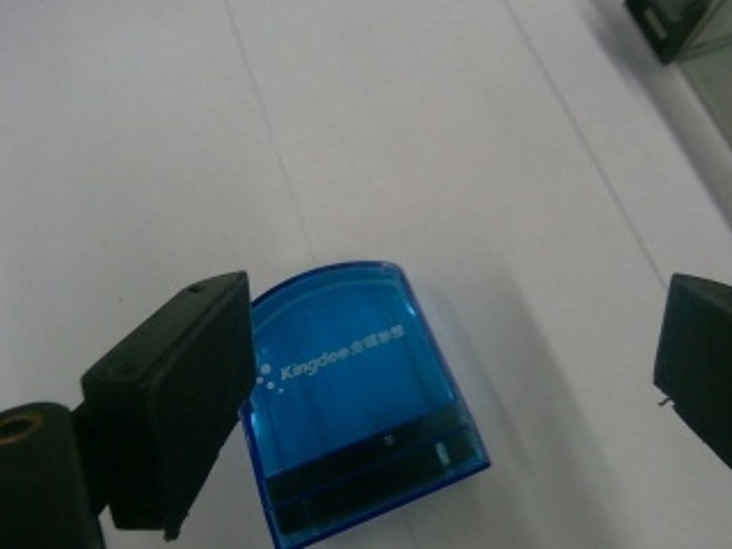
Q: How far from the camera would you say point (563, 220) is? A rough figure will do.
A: 6 inches
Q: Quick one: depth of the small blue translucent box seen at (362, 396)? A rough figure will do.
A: 5 inches
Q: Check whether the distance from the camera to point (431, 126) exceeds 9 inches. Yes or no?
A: no
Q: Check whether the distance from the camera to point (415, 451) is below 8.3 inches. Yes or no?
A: yes
